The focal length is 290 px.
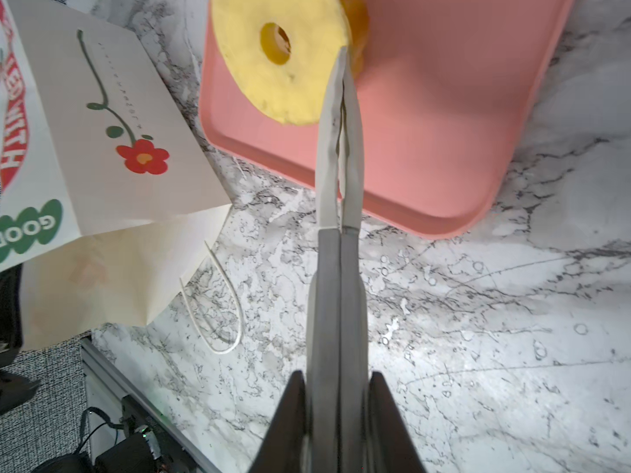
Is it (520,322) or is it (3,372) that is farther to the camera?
(3,372)

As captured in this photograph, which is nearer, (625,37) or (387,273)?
(625,37)

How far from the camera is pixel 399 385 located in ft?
0.67

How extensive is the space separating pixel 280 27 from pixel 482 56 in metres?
0.11

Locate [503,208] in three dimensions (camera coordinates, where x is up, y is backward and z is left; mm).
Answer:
(15, -149, -103)

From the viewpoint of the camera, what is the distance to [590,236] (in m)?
0.13

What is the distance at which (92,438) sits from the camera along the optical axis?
52.0cm

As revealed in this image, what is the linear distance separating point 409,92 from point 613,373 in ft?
0.57

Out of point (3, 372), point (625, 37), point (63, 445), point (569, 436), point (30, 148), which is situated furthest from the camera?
point (63, 445)

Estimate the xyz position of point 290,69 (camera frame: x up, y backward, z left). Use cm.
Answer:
(9.0, -16.5, 1.3)

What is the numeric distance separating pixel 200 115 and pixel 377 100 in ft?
0.60

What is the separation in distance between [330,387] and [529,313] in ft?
0.43

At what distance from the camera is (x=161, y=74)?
0.34m

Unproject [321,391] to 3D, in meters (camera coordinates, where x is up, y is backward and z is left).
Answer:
(-0.038, -0.078, -0.002)

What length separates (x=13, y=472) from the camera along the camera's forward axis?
0.61 m

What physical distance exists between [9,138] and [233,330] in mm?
231

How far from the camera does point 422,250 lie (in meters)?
0.18

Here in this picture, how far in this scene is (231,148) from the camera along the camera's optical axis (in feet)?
0.88

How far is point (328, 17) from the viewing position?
14.1 centimetres

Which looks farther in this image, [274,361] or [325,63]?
[274,361]

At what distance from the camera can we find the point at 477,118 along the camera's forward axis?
0.15 m

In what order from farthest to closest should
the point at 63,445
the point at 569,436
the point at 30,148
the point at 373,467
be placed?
the point at 63,445
the point at 30,148
the point at 569,436
the point at 373,467

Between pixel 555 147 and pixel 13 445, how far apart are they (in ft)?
3.01
